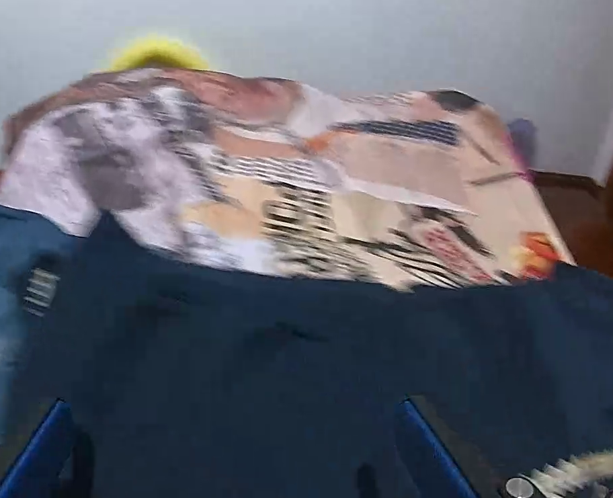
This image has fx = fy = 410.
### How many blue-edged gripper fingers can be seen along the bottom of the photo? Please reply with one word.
Two

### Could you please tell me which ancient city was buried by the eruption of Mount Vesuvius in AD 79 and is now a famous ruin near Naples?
Pompeii

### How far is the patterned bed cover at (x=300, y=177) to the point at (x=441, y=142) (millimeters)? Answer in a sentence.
The 3D distance between the patterned bed cover at (x=300, y=177) and the point at (x=441, y=142) comes to 230mm.

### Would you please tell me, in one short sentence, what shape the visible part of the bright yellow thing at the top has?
It has a rounded, arched shape.

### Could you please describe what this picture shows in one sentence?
A blurry view shows a dark navy cloth in front of a collage-patterned fabric with print-like lettering, with a plain pale wall behind and two blue-edged gripper fingers at the bottom.

